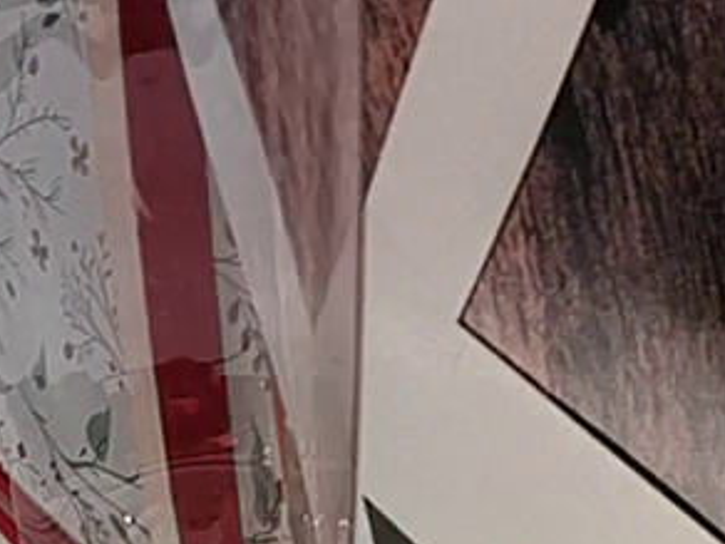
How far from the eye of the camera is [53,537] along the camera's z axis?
347mm

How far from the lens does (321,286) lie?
15.3 centimetres

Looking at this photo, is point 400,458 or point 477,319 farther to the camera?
point 400,458

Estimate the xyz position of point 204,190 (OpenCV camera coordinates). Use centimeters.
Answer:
(-3.6, -1.8, 18.8)

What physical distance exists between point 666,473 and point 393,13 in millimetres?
85

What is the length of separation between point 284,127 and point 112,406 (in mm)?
146

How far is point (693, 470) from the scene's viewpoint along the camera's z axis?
4.59 inches

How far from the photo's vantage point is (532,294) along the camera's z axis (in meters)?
0.13

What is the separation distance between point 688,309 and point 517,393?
35mm

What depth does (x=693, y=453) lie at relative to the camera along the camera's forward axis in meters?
0.12

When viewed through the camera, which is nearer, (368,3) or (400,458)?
(368,3)

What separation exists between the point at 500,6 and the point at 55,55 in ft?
0.54

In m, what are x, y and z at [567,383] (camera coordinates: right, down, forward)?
(0.032, 0.018, 0.129)

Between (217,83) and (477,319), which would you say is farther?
(217,83)

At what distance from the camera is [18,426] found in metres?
0.34

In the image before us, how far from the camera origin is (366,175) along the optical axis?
0.494 ft

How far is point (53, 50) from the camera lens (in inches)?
9.28

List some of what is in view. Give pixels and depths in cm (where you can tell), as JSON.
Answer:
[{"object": "mat", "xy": [517, 150], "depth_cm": 12.6}, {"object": "clear sheet", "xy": [244, 78]}]
